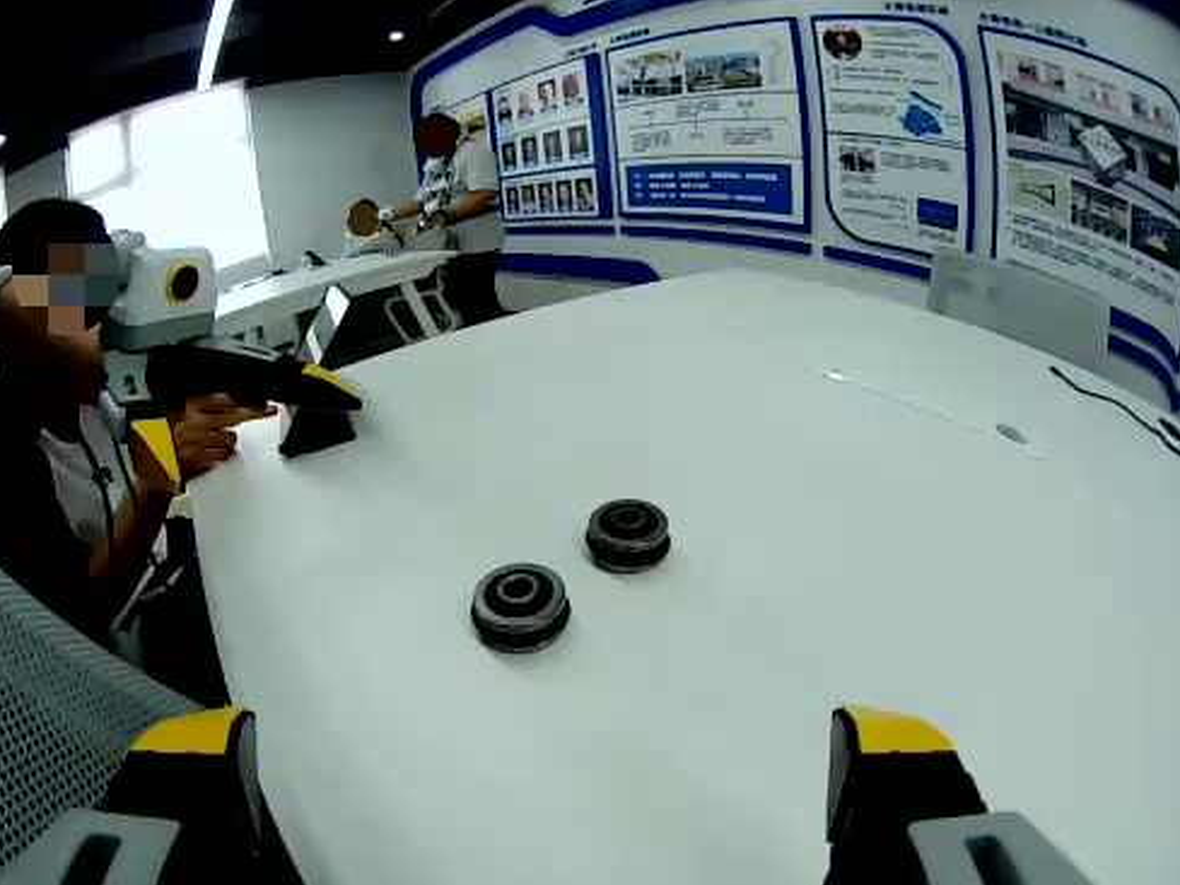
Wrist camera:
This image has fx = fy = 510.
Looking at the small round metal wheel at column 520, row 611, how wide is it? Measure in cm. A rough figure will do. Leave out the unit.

4

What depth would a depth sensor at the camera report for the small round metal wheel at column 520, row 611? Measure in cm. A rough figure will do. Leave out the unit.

21

